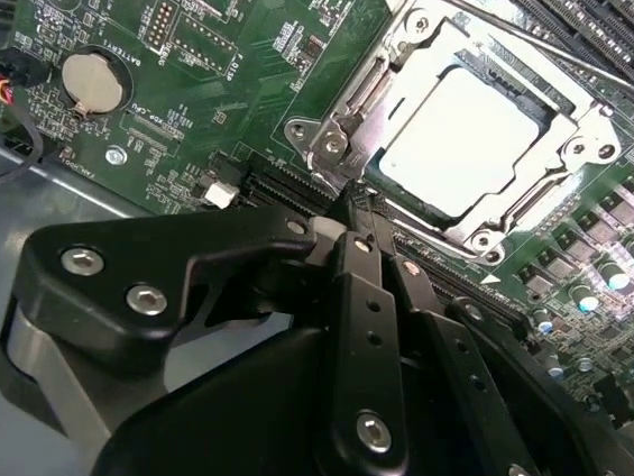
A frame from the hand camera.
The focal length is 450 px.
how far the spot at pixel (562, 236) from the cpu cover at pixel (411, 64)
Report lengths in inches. 3.7
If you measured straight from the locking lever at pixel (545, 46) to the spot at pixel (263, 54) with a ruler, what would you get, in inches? 3.5
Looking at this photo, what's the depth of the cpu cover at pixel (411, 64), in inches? 5.4
